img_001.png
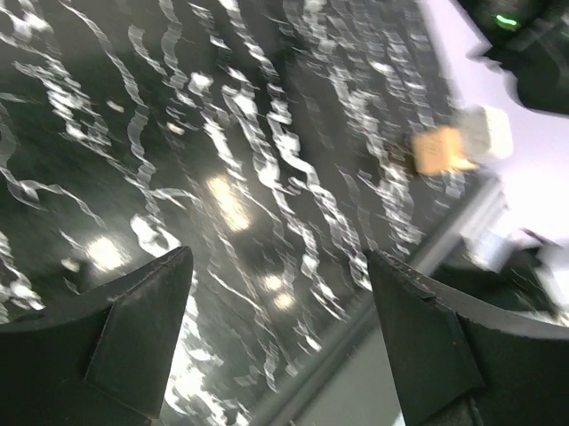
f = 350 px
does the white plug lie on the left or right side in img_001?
right
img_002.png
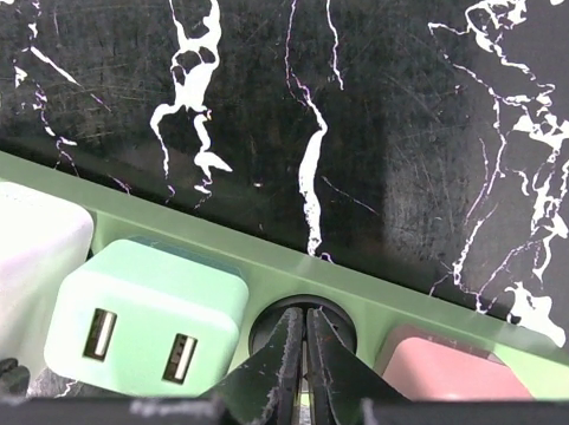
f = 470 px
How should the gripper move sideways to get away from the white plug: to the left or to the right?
right
